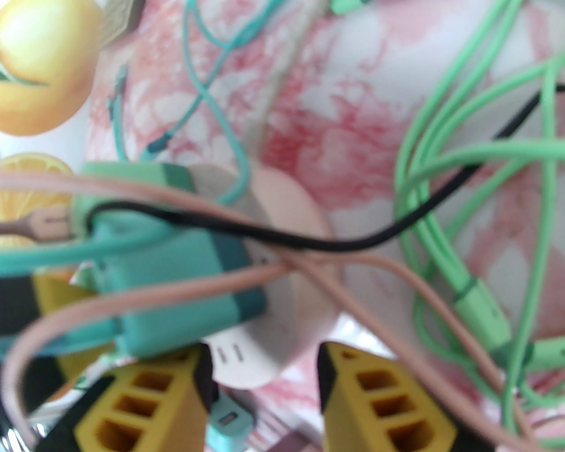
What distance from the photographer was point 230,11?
138 millimetres

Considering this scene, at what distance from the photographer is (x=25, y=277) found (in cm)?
6.3

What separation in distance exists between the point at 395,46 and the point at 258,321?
109 mm

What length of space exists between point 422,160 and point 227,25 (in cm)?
12.9

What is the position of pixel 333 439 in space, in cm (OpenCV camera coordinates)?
(1.9, 6.4, 6.2)

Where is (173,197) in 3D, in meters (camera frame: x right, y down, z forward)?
(-0.023, -0.004, 0.072)

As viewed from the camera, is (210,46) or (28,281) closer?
(28,281)

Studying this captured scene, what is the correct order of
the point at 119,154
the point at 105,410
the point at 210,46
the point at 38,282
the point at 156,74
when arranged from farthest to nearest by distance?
the point at 119,154 → the point at 156,74 → the point at 210,46 → the point at 38,282 → the point at 105,410

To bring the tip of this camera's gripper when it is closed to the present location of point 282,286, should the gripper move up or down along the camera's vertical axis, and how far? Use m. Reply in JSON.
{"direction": "up", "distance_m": 0.027}

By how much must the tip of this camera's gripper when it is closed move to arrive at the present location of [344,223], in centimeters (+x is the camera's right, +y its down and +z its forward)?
(2.7, -4.6, 1.5)

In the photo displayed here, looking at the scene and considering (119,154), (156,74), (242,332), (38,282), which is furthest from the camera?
(119,154)

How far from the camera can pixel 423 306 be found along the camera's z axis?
8.4cm

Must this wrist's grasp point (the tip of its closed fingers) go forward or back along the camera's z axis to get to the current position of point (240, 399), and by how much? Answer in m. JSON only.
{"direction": "forward", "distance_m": 0.069}

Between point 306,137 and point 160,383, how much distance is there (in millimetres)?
102

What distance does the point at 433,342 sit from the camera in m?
0.079

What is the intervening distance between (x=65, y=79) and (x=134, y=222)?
0.465 metres

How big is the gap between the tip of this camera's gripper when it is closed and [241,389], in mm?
90

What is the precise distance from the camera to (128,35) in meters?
0.250

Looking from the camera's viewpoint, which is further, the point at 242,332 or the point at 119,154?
the point at 119,154

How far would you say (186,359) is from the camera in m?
0.077

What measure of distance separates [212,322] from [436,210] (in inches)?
2.97

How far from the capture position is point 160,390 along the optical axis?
7.1cm

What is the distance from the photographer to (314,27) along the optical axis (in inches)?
4.10

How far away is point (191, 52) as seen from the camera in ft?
0.540

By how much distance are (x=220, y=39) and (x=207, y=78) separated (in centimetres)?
2.5

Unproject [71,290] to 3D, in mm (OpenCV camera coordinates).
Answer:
(-63, 24, 77)

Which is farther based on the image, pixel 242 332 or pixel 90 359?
pixel 242 332
